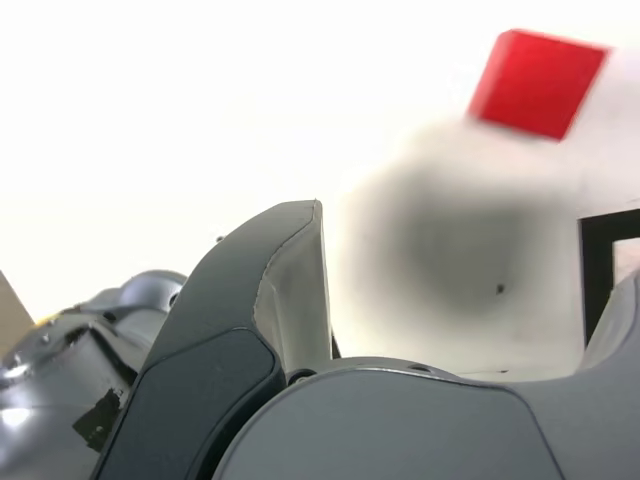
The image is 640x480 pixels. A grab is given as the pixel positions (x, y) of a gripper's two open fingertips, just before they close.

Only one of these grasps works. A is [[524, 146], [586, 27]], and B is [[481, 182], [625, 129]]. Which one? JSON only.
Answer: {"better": "A", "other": "slips"}

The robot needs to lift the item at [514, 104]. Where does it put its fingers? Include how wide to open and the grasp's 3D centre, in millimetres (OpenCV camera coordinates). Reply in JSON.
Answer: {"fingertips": [[451, 109], [601, 37]], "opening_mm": 71, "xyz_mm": [102, -82, 193]}

